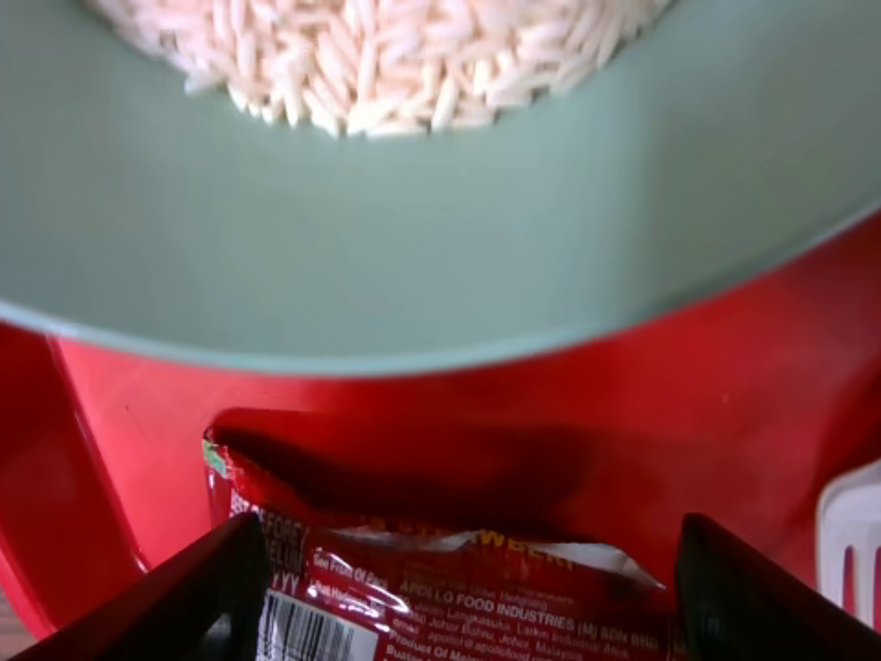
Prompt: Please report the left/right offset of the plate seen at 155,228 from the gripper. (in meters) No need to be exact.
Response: left 0.03 meters

